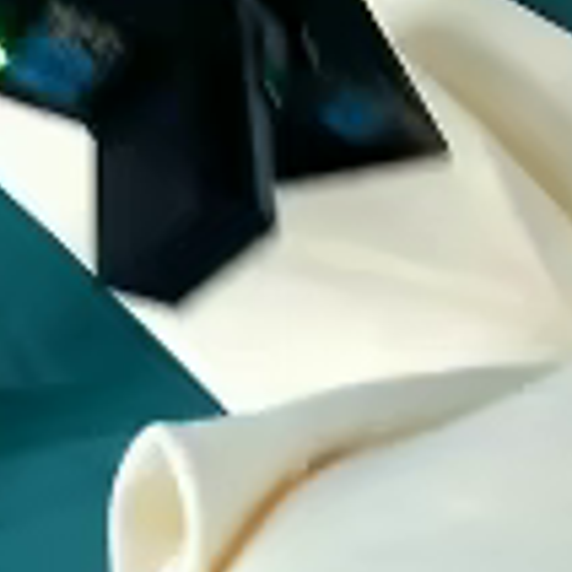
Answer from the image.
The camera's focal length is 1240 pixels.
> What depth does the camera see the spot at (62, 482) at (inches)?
20.0 in.
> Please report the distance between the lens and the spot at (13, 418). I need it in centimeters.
52.4 cm.
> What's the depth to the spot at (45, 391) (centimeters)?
51.5 cm.
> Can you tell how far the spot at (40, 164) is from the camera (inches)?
20.6 in.
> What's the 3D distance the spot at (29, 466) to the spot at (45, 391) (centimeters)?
3.4 cm.
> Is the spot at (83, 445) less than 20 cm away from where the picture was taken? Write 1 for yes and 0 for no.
0
